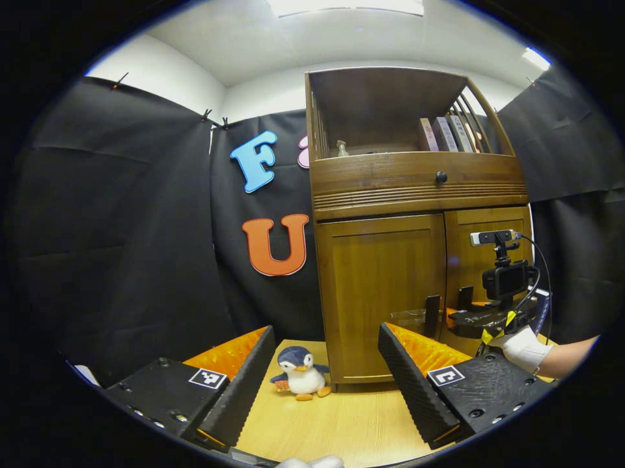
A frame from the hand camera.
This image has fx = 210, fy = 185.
> Distance of the wooden shoe cabinet near (x=416, y=214) from the lens in centimeters? No need to be exact. Number only.
37
> What is the true 3D distance from the wooden shoe cabinet near (x=416, y=214) to the spot at (x=374, y=236) in centimeters? No need to be exact. Number only.
10
> How far away does the toy penguin near (x=301, y=372) sit from the point where this was shot in centimeters? No need to be exact. Number only.
44
